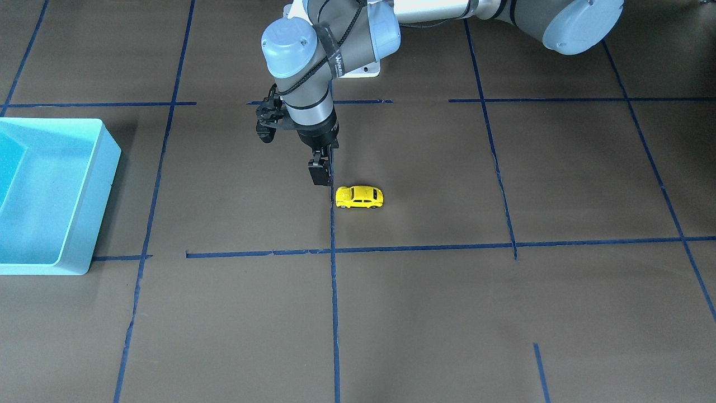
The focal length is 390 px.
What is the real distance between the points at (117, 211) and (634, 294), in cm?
112.9
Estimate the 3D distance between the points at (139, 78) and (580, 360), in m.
1.211
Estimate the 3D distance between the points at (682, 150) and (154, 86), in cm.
135.8
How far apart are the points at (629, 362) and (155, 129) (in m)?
1.152
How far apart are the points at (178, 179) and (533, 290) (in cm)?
82.1
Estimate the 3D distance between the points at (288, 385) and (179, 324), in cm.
24.6
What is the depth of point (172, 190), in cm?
87.8
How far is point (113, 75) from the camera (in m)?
1.002
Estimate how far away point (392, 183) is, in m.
0.910
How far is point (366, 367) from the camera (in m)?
0.743
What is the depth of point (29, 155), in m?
0.888
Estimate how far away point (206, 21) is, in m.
1.084
